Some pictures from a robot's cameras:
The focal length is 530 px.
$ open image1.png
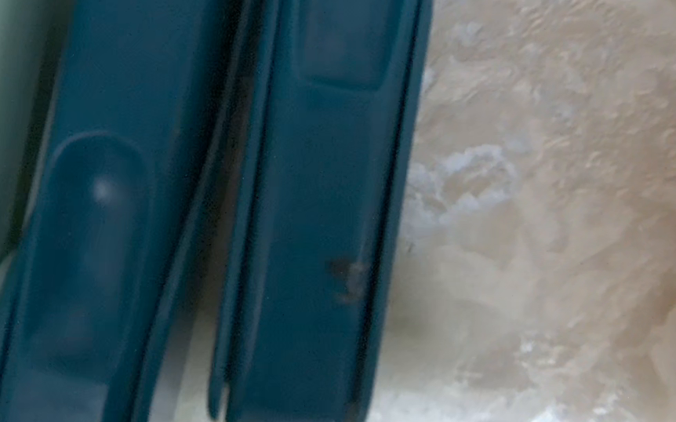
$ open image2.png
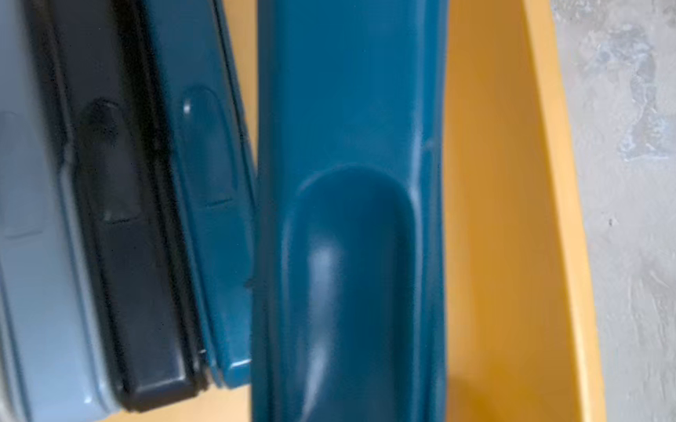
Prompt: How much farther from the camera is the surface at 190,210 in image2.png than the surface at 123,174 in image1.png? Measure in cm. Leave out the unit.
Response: 8.2

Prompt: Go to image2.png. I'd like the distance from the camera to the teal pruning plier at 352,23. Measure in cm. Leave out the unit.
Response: 5.5

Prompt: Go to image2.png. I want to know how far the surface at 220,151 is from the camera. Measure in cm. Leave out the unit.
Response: 16.0

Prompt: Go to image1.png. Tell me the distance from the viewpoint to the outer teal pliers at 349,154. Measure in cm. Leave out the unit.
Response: 7.8

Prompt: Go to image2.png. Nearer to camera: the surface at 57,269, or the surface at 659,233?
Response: surface at 57,269

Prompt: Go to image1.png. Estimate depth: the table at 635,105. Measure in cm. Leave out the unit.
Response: 11.0

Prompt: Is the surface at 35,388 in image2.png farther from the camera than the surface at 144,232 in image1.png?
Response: Yes

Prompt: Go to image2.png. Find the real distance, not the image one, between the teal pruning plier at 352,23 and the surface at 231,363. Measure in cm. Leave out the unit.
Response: 13.1

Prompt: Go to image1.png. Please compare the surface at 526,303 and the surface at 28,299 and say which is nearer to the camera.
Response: surface at 28,299

